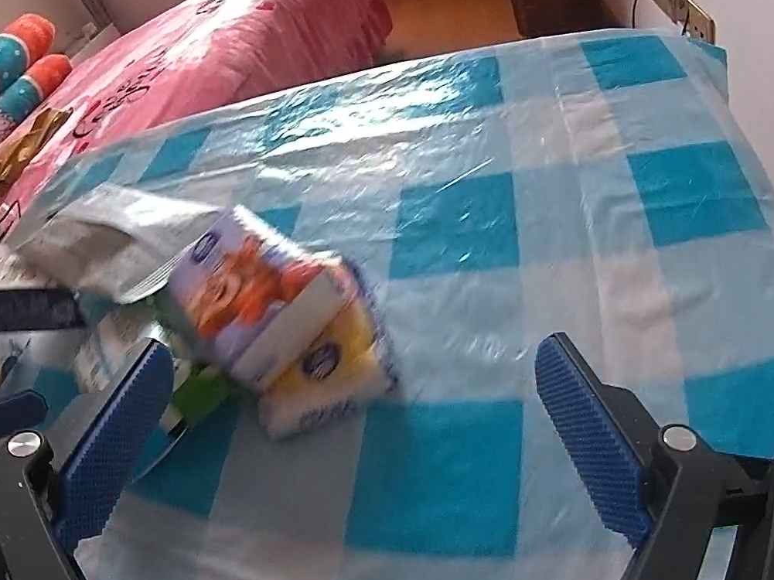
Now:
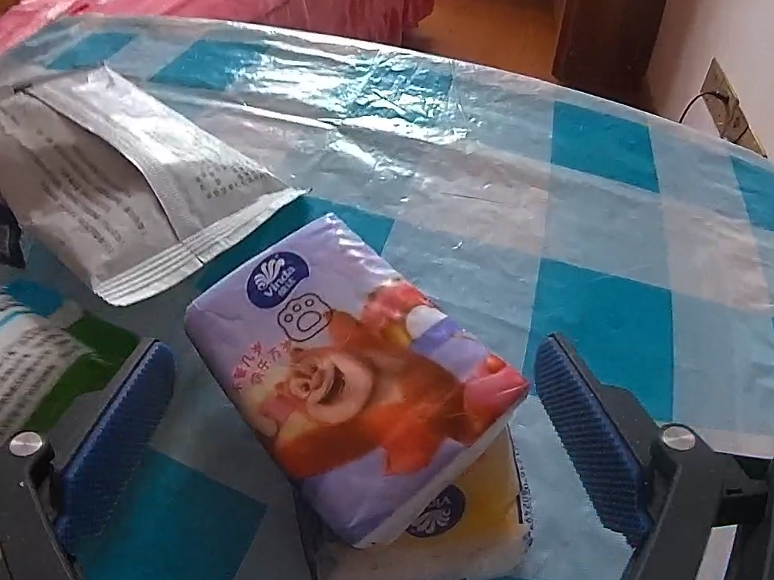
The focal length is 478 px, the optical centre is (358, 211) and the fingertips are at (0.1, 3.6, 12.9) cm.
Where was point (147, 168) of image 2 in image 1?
[135, 231]
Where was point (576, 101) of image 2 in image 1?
[437, 64]
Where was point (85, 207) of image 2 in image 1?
[106, 265]
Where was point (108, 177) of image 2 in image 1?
[115, 244]
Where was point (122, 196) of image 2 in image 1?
[124, 251]
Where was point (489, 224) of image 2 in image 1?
[363, 182]
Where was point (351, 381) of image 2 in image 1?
[231, 285]
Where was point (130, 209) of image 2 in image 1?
[128, 256]
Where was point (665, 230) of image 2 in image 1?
[508, 128]
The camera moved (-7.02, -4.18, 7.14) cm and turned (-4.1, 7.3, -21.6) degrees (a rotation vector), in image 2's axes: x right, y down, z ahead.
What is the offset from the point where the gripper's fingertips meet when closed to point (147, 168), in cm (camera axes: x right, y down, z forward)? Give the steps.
Match in image 1: (135, 231)
Lens distortion: too large to triangulate
Estimated depth ≈ 14.5 cm
Right of the camera ≈ -6.9 cm
Down from the camera ≈ -1.4 cm
Offset = (right, down, depth) - fingertips = (-6.9, -1.4, 14.5) - (0.1, 3.6, 12.9) = (-7.0, -5.0, 1.6) cm
Is that point where the fingertips would close? no
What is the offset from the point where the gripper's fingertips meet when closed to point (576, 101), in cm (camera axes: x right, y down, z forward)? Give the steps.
Match in image 1: (437, 64)
Lens distortion: too large to triangulate
Estimated depth ≈ 23.9 cm
Right of the camera ≈ 12.0 cm
Down from the camera ≈ -6.1 cm
Offset = (right, down, depth) - fingertips = (12.0, -6.1, 23.9) - (0.1, 3.6, 12.9) = (11.9, -9.7, 11.0) cm
Is that point where the fingertips would close? no
